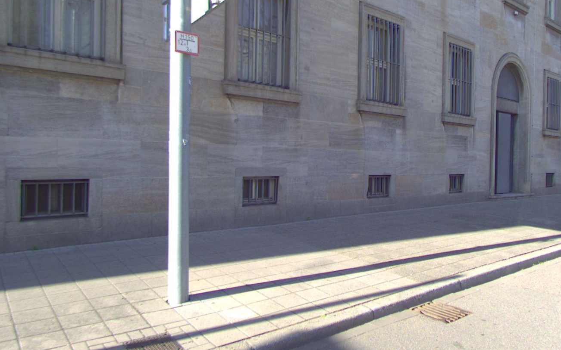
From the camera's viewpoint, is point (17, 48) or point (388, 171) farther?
point (388, 171)

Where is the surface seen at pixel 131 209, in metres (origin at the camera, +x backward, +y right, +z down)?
(-6.81, -2.25, 0.51)

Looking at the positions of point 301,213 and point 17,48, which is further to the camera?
point 301,213

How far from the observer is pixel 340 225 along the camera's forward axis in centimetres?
820

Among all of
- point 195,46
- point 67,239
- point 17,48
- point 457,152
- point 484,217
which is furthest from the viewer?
point 457,152

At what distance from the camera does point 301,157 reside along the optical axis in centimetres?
868

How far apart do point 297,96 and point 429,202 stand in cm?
506

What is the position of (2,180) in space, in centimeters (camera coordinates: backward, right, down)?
(-586, -356, 6)

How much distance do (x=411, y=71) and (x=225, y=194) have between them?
233 inches

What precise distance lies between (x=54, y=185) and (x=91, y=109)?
1.15 m

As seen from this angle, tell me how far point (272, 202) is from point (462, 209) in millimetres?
5347

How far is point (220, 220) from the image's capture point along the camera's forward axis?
302 inches

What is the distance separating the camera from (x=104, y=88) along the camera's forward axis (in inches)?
257

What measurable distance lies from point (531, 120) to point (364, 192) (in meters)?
8.80

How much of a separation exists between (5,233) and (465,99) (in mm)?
11495

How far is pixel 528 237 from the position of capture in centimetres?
750

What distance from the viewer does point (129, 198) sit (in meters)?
6.78

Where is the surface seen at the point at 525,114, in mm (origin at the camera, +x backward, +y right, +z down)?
(-14601, 8816, -2073)

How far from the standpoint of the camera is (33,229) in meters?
6.08

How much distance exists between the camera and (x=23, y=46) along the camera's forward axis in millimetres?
5985

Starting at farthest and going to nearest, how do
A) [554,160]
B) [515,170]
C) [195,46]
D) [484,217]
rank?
[554,160] → [515,170] → [484,217] → [195,46]

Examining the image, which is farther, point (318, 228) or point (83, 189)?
point (318, 228)

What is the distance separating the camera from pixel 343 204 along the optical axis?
9352 millimetres
